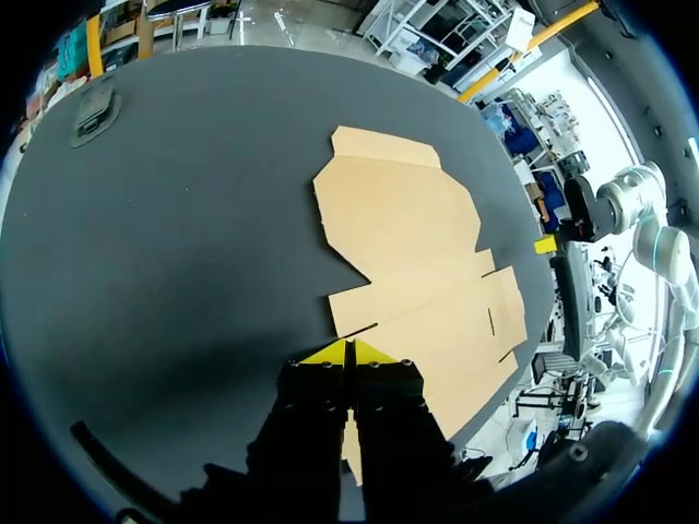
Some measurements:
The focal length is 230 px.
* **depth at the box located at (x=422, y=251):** 24.8 cm
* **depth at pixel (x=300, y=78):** 24.8 cm
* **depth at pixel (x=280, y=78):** 23.2 cm
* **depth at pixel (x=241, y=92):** 20.0 cm
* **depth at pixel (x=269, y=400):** 14.1 cm
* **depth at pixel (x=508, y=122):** 256.0 cm
